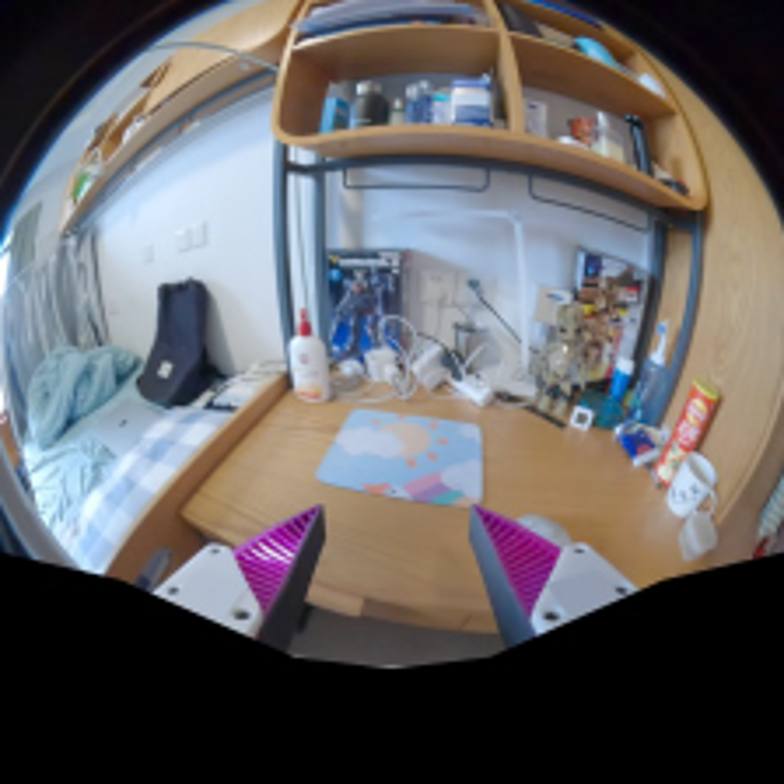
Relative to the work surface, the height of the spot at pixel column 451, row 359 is 8.9 cm.
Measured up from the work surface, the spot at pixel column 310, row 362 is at 9.8 cm.
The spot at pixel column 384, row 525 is 0.0 cm above the work surface.
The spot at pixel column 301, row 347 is 13.1 cm above the work surface.
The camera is 35.8 cm above the work surface.
